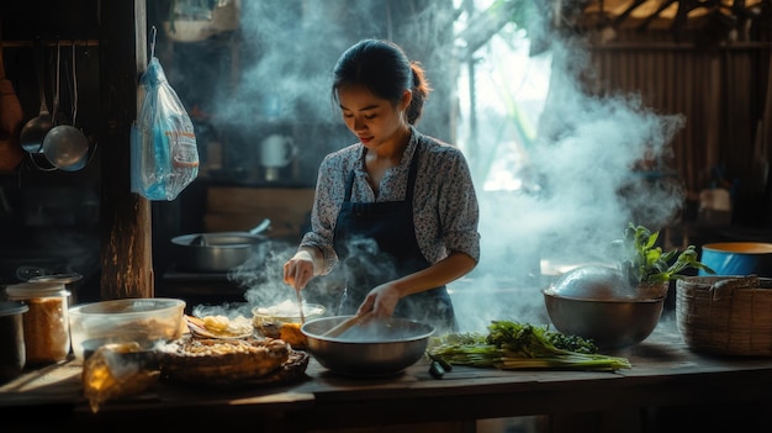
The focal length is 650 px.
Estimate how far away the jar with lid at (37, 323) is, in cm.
258.8
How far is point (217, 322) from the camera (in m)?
2.883
